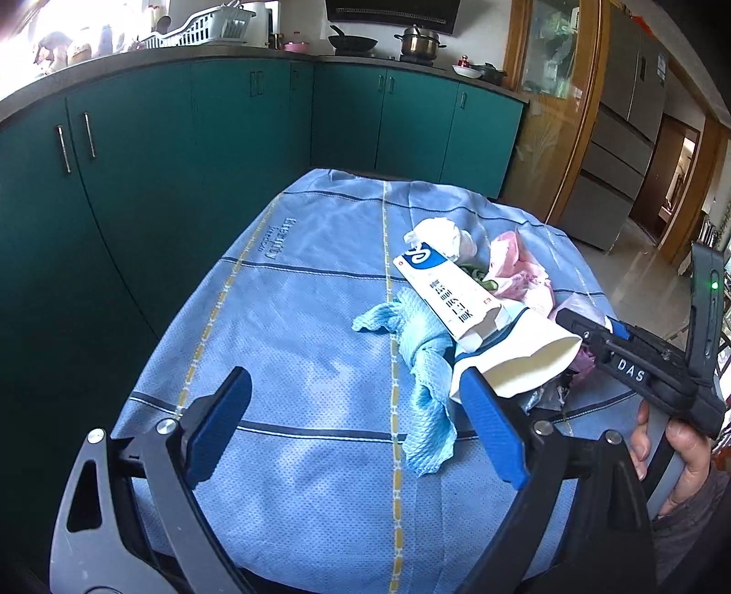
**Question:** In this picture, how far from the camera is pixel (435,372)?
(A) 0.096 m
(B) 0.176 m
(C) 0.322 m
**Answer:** (B)

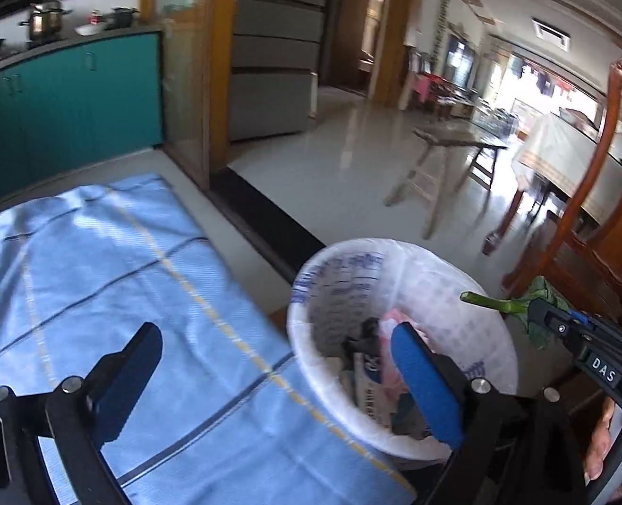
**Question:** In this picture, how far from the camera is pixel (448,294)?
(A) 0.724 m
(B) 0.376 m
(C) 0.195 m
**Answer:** (B)

